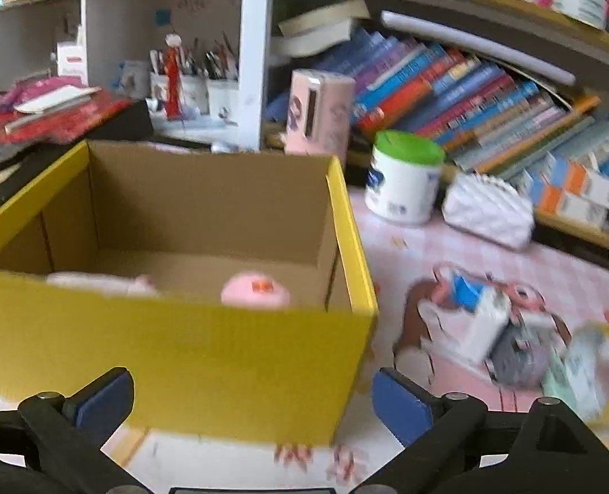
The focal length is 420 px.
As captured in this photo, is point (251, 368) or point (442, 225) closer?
point (251, 368)

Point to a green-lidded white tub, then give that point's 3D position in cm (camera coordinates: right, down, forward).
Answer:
[405,176], at (12.4, -8.6, 50.2)

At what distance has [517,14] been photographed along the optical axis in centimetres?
50.5

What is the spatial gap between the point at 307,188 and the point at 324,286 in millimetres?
92

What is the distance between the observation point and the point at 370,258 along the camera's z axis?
18.08 inches

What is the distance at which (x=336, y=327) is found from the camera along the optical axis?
0.632 ft

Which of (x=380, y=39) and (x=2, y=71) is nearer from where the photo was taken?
(x=380, y=39)

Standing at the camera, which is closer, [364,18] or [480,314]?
[480,314]

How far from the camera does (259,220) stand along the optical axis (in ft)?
1.31

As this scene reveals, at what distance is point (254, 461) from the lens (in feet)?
0.78

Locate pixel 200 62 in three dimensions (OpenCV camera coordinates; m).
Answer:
(-0.211, -0.400, 0.830)

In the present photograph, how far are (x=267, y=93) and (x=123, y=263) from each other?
14.69 inches

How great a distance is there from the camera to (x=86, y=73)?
75.5 centimetres

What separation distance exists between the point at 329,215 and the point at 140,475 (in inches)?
10.27

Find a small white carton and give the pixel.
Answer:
(483,323)

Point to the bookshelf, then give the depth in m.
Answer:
(492, 84), 0.573 m

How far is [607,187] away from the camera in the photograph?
52.3 cm

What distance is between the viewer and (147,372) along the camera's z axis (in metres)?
0.21

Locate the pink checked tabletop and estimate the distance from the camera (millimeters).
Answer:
[576, 269], 518 millimeters

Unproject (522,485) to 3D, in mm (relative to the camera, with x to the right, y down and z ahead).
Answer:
(37, 38, 55)

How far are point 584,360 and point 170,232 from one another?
0.42 metres

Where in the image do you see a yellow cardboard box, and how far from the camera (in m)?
(175, 343), 0.196 m
